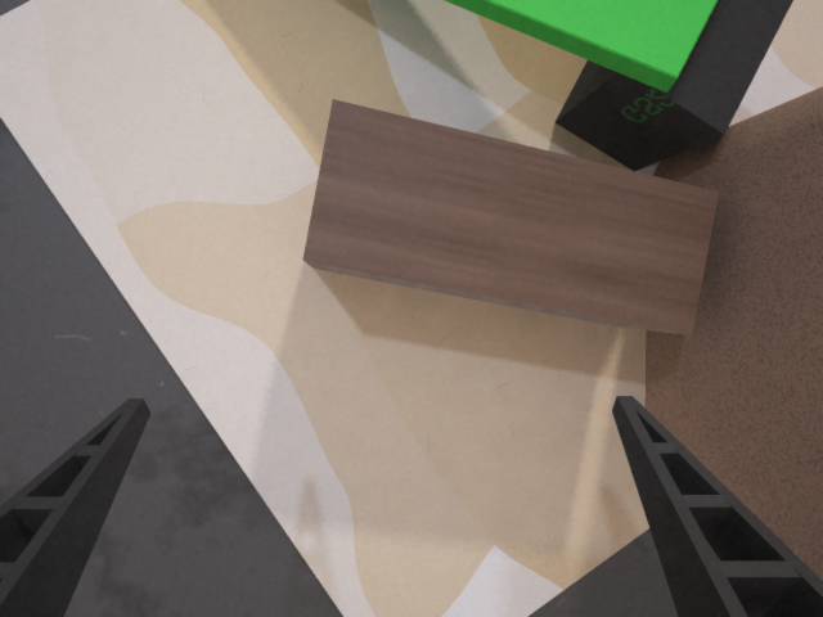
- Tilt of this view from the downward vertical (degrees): 8
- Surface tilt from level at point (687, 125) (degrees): 90
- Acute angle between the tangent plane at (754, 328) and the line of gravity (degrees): 0
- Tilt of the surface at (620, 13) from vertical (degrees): 74
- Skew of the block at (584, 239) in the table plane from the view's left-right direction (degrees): 11
